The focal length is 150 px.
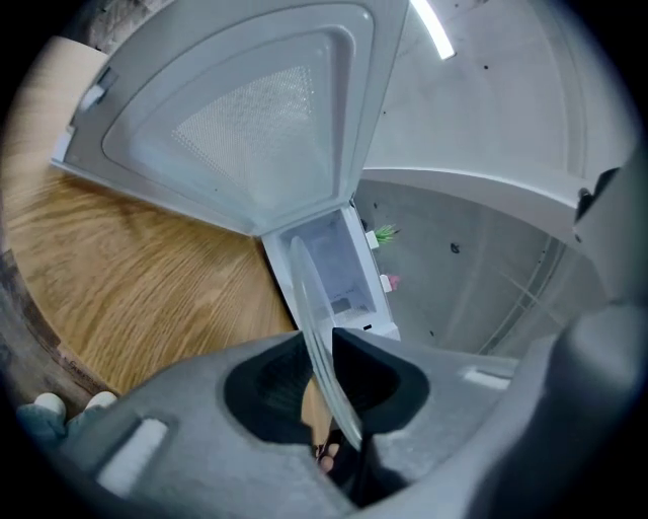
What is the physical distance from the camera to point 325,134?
0.422 feet

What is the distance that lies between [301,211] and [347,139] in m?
0.177

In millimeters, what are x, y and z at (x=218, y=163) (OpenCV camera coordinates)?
(-99, -88, 116)

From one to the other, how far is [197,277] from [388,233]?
0.464 m

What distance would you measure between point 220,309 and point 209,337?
41 millimetres

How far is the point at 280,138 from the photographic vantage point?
4.68 inches

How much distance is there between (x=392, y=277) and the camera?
45.0 centimetres

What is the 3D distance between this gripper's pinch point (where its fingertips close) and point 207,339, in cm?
14.2

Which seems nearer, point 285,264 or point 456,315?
point 285,264

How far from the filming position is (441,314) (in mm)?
3061

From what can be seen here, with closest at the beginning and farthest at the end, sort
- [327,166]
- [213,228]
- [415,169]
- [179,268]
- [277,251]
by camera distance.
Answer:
[179,268], [327,166], [213,228], [277,251], [415,169]

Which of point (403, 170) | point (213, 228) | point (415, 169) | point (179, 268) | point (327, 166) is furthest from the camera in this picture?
point (403, 170)

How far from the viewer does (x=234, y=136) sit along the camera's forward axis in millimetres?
96

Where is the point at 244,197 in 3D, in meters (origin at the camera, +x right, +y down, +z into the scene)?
(-0.106, -0.080, 0.189)

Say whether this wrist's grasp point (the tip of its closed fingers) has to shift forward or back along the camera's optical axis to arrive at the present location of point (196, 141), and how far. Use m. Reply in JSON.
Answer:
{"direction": "back", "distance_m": 0.028}

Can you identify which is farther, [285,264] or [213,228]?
[285,264]

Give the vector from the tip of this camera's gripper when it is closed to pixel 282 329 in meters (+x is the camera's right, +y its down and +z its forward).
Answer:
(-0.096, 0.113, 0.210)

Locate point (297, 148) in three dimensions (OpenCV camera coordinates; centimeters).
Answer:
(-2.6, -11.2, 13.9)

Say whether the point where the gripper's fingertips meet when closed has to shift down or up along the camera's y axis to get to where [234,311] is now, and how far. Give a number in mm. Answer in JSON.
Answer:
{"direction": "down", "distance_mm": 27}

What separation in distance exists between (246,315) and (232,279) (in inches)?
2.45

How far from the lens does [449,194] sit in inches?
43.63

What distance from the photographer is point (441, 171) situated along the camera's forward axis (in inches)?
42.36

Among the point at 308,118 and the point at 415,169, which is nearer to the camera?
the point at 308,118

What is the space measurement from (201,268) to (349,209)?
1.005ft

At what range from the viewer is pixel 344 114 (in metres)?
0.107

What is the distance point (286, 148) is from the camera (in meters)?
0.134

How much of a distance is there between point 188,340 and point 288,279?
0.836 ft
